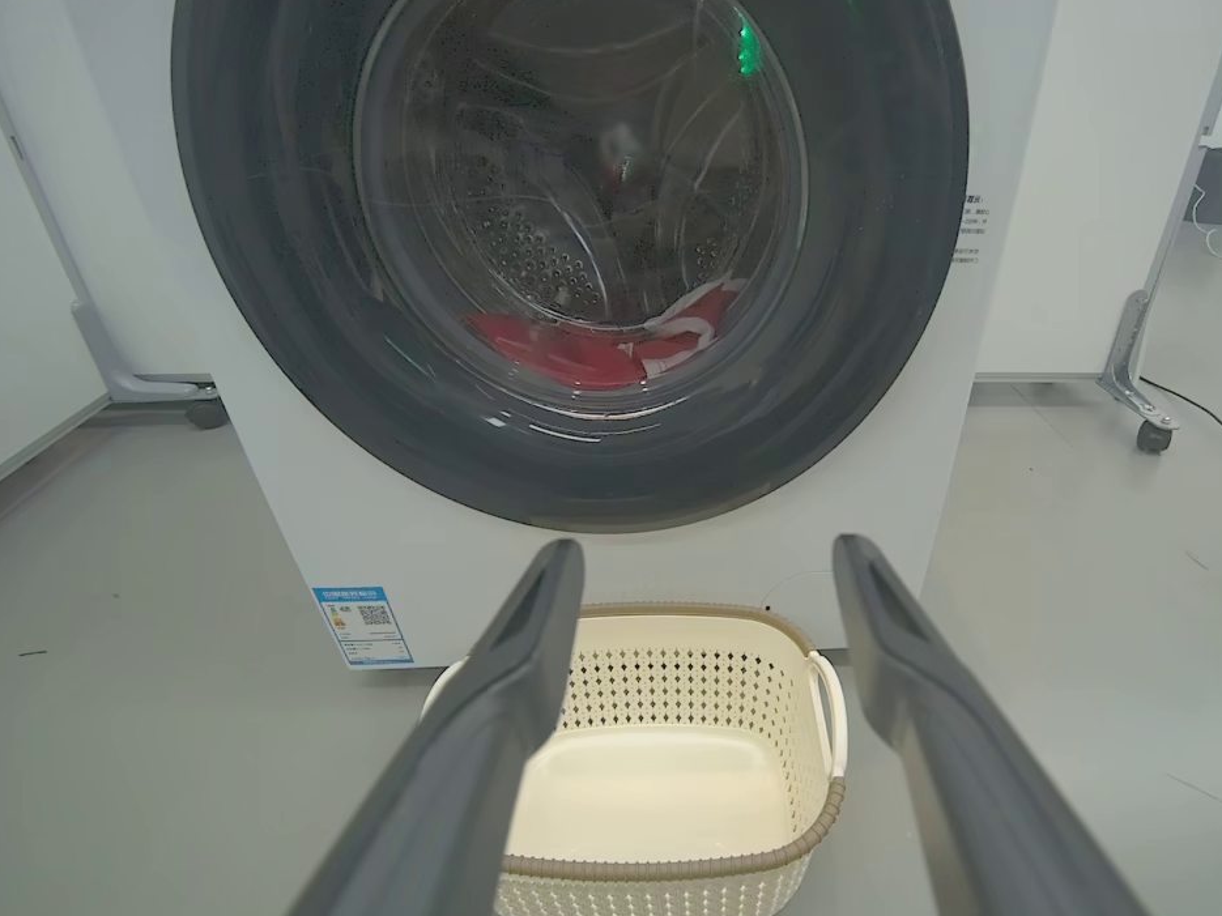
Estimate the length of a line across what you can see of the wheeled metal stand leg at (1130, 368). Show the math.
Real size ~ 23.1 cm
Opposite edges: (1120, 319), (1148, 452)
Size in pixels = sqrt((1148 - 1120)**2 + (452 - 319)**2) = 136 px
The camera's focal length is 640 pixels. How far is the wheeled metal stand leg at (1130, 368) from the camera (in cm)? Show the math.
Depth = focal length * real size / size in pixels = 640 * 23.1 / 136 = 108.7 cm
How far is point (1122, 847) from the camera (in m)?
0.480
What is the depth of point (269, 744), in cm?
55.4
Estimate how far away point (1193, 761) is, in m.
0.546
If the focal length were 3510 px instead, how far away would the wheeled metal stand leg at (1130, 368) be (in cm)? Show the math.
Depth = focal length * real size / size in pixels = 3510 * 23.1 / 136 = 596.2 cm
